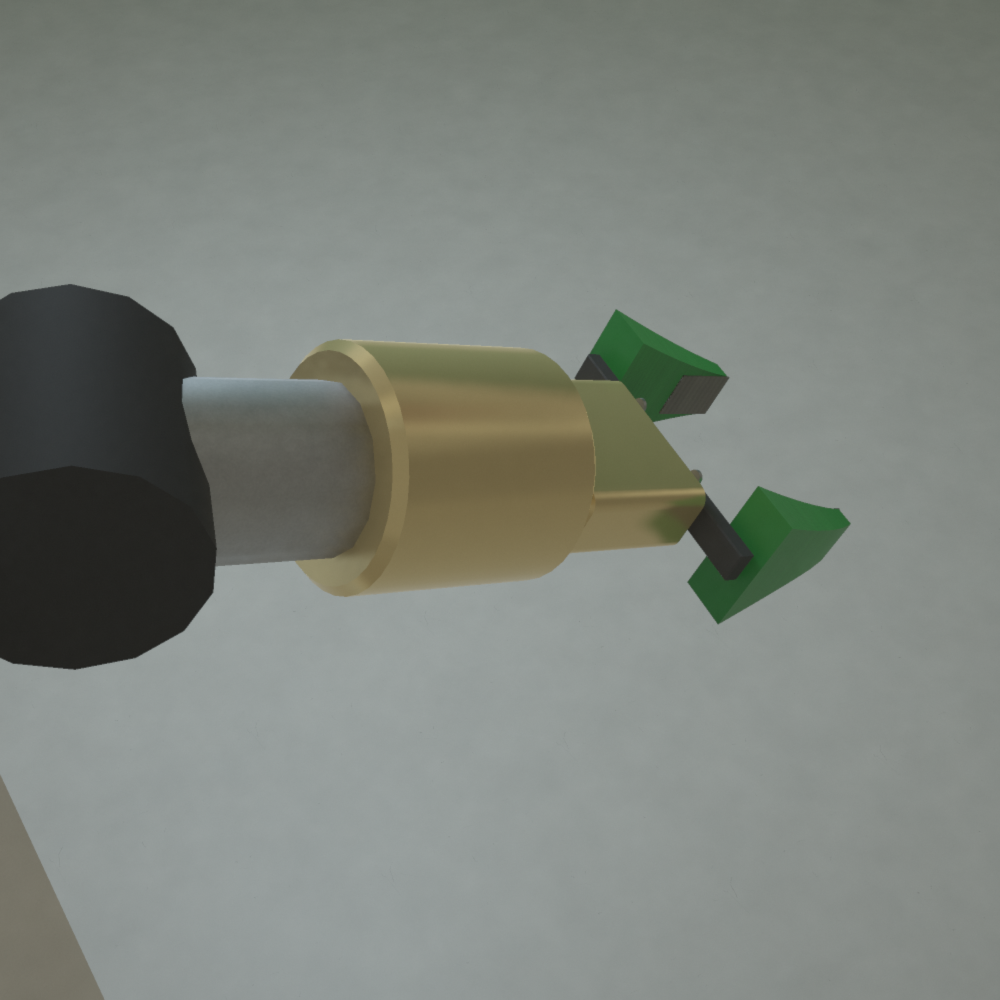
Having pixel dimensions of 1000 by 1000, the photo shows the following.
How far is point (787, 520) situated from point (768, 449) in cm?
127.8

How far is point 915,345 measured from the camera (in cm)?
180.7

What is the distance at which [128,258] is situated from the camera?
1997mm

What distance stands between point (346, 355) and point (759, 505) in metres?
0.139

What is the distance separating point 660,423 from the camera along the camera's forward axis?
1700mm

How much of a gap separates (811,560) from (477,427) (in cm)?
14.7

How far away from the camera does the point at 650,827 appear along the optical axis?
4.173ft

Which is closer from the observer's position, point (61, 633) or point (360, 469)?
point (61, 633)

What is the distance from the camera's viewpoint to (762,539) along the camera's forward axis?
41.3 centimetres

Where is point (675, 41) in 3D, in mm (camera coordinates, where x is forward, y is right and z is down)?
(2491, 324, -846)

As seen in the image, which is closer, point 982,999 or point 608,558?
point 982,999

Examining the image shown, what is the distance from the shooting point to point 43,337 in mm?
310

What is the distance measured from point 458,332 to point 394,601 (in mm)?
499

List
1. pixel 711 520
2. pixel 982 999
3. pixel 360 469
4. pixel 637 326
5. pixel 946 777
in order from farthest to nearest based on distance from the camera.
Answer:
pixel 946 777 > pixel 982 999 > pixel 637 326 > pixel 711 520 > pixel 360 469

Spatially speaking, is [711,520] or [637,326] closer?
[711,520]

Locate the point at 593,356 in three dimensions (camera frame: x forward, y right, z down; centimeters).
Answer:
(46.4, 3.2, -4.9)

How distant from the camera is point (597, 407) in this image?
42.6 cm

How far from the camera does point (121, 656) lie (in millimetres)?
318

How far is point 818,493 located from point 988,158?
34.50 inches

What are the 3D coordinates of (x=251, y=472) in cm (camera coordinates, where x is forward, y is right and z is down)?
(32.4, -6.0, -0.7)

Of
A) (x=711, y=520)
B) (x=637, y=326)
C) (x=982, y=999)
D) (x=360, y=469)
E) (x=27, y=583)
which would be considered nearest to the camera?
(x=27, y=583)

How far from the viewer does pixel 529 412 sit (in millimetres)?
367

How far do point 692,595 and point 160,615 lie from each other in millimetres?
1212
